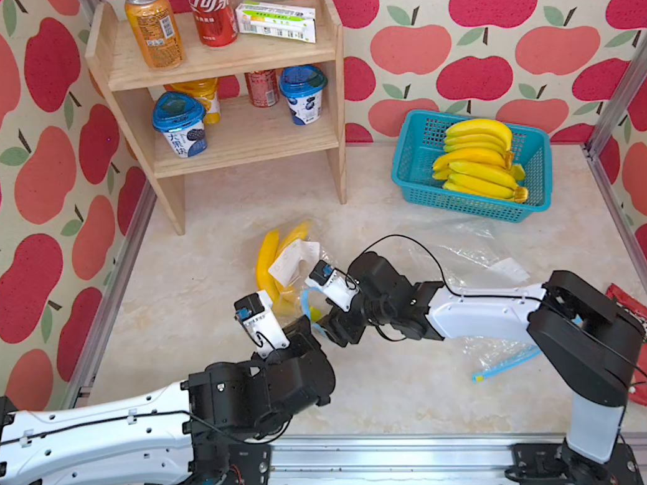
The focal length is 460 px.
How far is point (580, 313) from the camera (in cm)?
55.1
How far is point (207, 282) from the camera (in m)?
0.977
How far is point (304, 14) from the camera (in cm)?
77.7
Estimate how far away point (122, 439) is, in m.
0.483
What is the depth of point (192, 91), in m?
0.903
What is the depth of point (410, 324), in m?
0.674
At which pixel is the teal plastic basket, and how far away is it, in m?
(419, 139), 1.202 m
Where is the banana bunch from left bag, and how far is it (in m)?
(477, 138), 1.113 m
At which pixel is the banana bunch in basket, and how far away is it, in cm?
(479, 160), 110.8 cm
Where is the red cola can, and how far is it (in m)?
(215, 17), 0.747 m
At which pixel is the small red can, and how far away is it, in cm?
(263, 87), 96.2 cm
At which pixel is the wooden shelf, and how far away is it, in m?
(245, 136), 0.974 m
